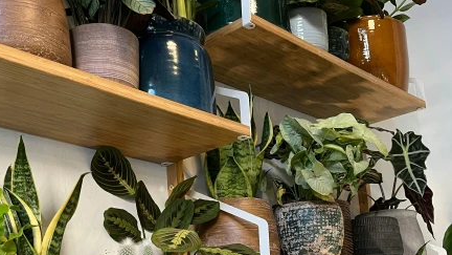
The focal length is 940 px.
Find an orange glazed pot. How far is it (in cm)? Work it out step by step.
Position in the image: (381, 48)
Endpoints: (359, 19), (407, 89)
Apparent size = √((407 - 359)² + (89 - 19)²) = 85 px
Actual size ≈ 20.2 cm
Depth = focal length · actual size / apparent size = 940 · 20.2 / 85 = 223.4 cm
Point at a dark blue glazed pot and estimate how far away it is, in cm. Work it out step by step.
Position in the image: (177, 63)
Endpoints: (153, 17), (208, 112)
Apparent size = √((208 - 153)² + (112 - 17)²) = 110 px
Actual size ≈ 19.3 cm
Depth = focal length · actual size / apparent size = 940 · 19.3 / 110 = 164.9 cm
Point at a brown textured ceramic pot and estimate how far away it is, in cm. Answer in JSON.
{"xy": [16, 12], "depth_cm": 140.7}
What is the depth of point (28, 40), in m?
1.40
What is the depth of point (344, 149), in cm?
192.1
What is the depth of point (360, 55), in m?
2.23
